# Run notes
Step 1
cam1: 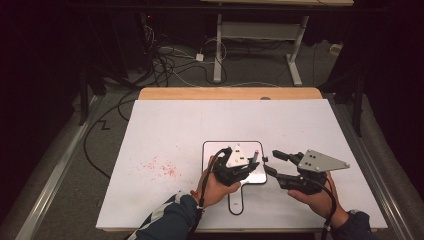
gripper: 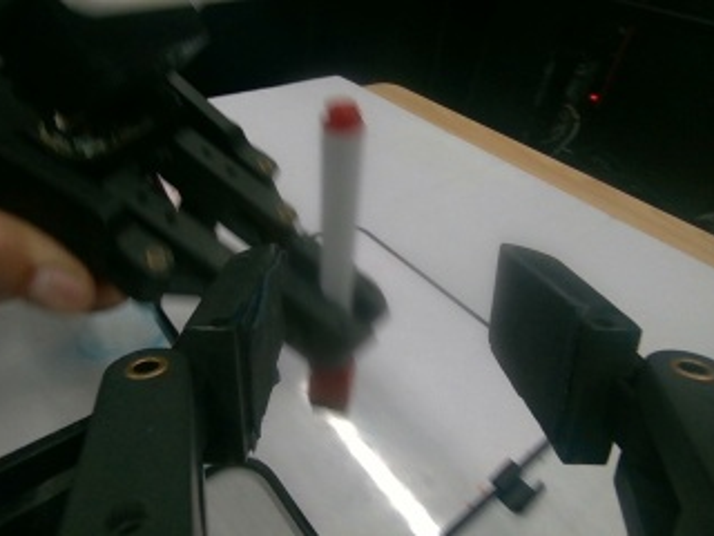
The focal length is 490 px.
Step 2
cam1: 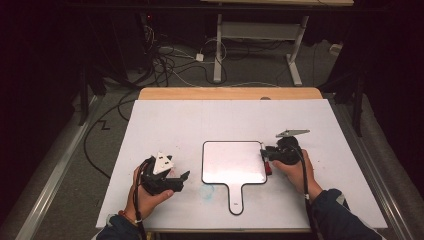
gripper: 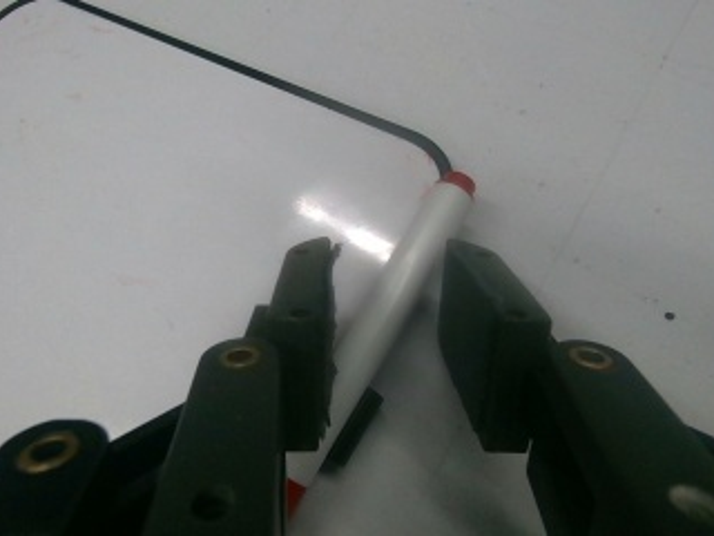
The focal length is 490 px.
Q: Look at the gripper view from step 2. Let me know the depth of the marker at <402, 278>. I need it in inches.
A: 4.2 in
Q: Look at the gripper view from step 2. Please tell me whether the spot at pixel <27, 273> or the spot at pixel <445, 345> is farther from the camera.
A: the spot at pixel <27, 273>
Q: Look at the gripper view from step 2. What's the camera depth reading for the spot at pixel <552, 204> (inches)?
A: 5.0 in
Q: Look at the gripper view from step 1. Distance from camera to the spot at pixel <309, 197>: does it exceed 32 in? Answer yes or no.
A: no
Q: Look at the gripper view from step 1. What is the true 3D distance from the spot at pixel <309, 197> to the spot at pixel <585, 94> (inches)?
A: 72.6 in
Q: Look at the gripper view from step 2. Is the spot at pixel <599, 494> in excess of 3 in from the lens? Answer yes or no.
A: no
